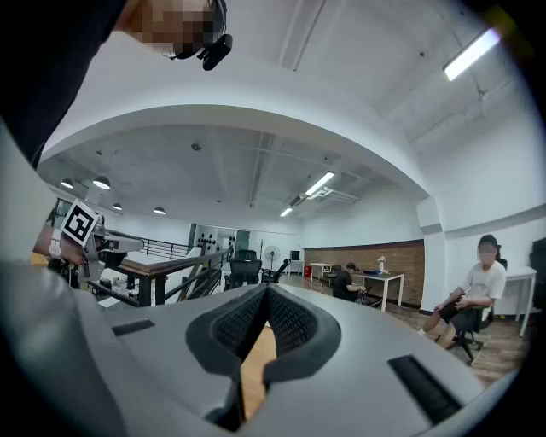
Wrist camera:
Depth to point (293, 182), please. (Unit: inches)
about 159.2 inches
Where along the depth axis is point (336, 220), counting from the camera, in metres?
about 4.275 metres
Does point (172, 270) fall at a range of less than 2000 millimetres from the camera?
yep
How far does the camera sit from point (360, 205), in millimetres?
about 3326 millimetres
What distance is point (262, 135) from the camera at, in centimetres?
about 227.6 centimetres
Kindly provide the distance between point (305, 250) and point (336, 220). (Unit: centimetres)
about 251.4 centimetres
